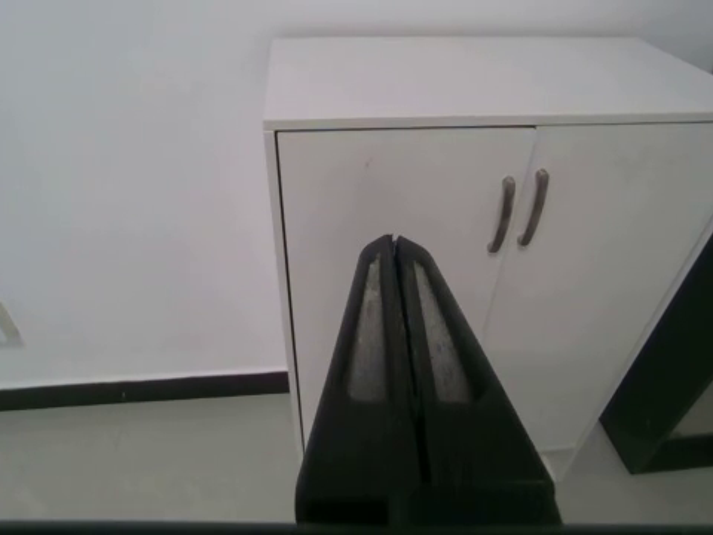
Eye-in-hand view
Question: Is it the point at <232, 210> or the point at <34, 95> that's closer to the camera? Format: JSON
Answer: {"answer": "point at <34, 95>"}

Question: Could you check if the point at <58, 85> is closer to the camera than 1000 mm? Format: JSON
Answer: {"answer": true}

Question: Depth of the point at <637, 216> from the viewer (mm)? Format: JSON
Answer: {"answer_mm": 514}

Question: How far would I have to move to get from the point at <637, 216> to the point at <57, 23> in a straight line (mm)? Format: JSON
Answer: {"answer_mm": 693}

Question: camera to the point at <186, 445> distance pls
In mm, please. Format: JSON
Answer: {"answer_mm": 943}

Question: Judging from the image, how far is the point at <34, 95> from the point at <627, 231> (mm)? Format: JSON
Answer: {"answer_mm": 729}

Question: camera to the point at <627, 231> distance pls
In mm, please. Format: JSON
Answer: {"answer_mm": 524}

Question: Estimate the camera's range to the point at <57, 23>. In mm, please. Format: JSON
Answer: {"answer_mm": 576}

